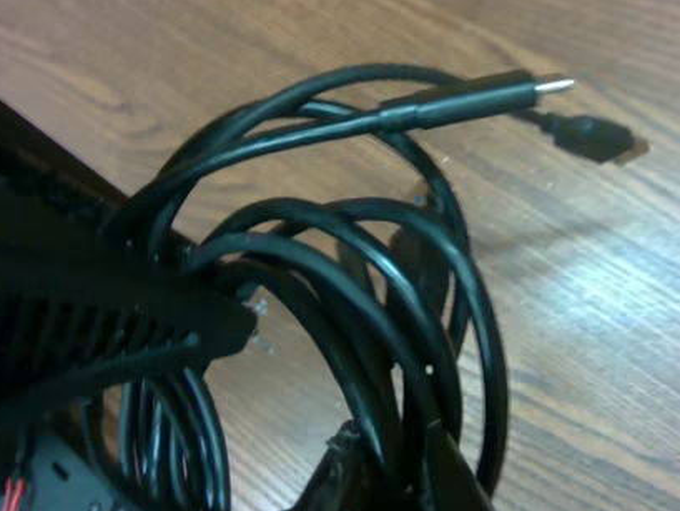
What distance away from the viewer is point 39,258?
0.11 meters

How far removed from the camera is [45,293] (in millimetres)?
111

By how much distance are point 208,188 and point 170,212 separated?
26.4 centimetres

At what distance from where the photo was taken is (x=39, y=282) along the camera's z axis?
108 mm

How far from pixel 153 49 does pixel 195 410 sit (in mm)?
358

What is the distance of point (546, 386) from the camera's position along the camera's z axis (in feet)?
0.93

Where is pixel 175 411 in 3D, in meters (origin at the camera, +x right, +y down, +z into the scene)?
(-0.043, 0.042, 0.150)

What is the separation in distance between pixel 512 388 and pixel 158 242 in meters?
0.22

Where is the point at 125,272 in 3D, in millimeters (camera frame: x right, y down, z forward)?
(-45, 4, 121)

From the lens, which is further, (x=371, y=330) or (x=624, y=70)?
(x=624, y=70)

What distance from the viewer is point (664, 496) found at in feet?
0.83

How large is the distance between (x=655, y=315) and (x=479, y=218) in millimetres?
110

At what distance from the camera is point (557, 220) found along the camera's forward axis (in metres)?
0.29

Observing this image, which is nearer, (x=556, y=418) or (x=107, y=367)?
(x=107, y=367)

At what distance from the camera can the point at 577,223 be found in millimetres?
290

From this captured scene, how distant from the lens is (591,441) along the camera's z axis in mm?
271

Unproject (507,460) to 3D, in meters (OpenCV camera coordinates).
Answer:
(0.092, 0.112, 0.286)

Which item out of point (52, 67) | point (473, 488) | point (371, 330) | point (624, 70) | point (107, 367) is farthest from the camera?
point (52, 67)

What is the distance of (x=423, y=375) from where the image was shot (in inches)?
4.02

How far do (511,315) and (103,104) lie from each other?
1.141 feet

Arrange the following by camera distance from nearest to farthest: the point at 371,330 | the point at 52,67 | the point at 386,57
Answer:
the point at 371,330 < the point at 386,57 < the point at 52,67

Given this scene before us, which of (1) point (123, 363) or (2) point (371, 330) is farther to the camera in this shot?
(1) point (123, 363)

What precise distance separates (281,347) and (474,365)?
0.12 metres
